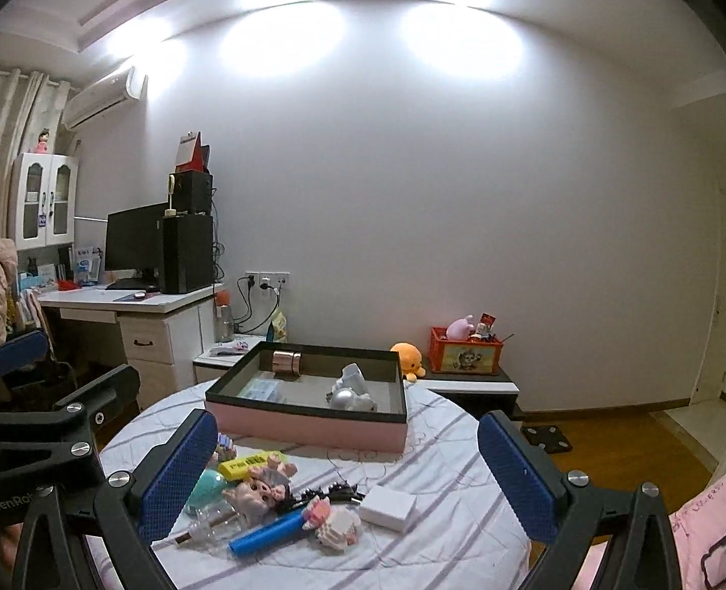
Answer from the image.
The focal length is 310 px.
So how far away from us is the blue plastic bar @ <270, 531> in this picture (centimetres)?
20.8
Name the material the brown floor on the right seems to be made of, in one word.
Wood
Where along the depth axis is the spot @ <246, 464>, counting from the camera (centimetres)?
27.0
how far away is the flat white box @ <388, 507> from the camera in this shot
In centimetres, please.
25.0
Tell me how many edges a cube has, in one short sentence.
A cube has twelve edges.
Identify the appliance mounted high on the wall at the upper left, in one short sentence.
It is an air conditioner.
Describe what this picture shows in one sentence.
A robot gripper reaches toward a cloth-covered round table holding an open box and a pile of small toys and other items, in a room with a desk and monitor.
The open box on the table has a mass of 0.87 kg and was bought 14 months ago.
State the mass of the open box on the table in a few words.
0.87 kg
